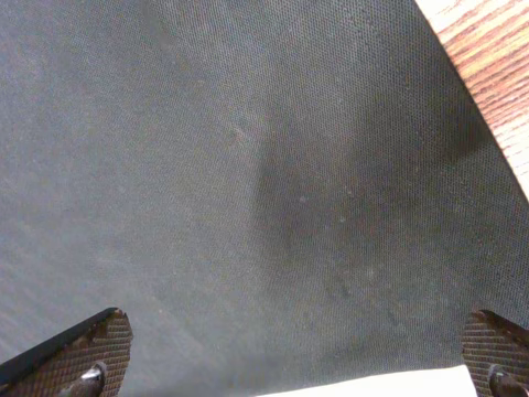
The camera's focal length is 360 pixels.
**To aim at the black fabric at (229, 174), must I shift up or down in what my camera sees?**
up

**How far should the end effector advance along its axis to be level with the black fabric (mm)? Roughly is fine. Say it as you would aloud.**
seventy-eight millimetres

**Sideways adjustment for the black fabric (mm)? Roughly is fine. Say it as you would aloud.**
thirty millimetres left

